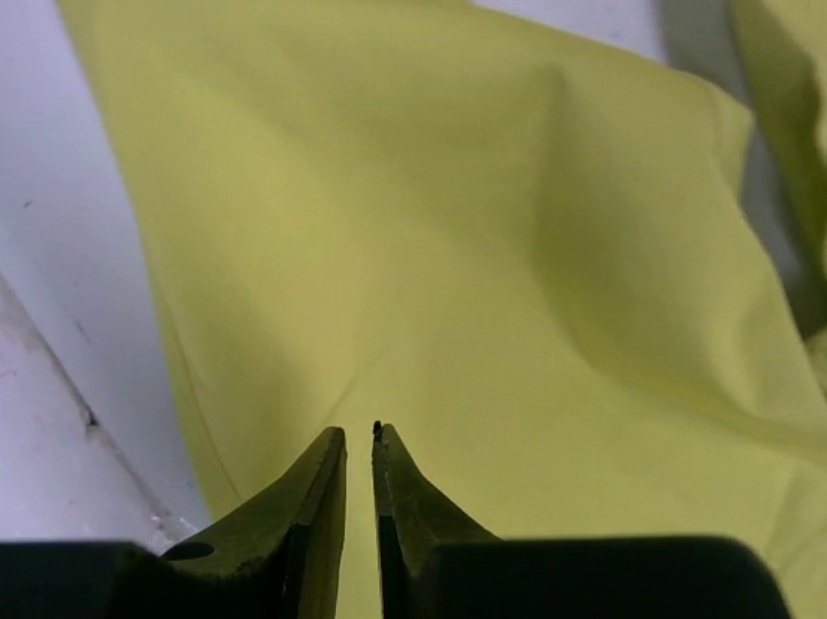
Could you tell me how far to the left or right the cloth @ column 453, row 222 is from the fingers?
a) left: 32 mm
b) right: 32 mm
b
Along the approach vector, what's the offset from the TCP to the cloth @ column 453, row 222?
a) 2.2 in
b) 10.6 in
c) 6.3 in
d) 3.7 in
d
